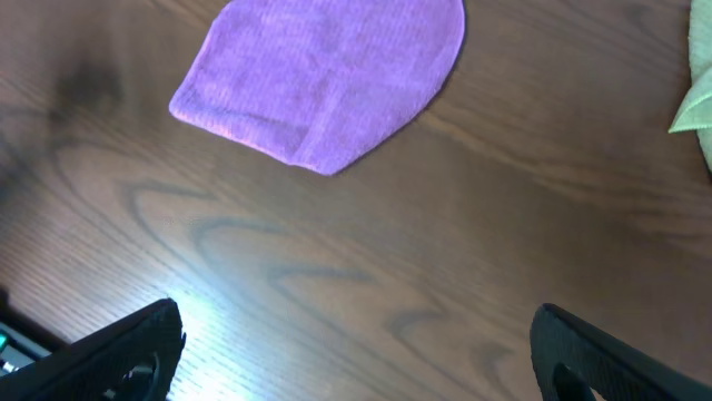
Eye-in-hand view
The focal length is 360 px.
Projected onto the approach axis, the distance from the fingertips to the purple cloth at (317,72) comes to 15 inches.
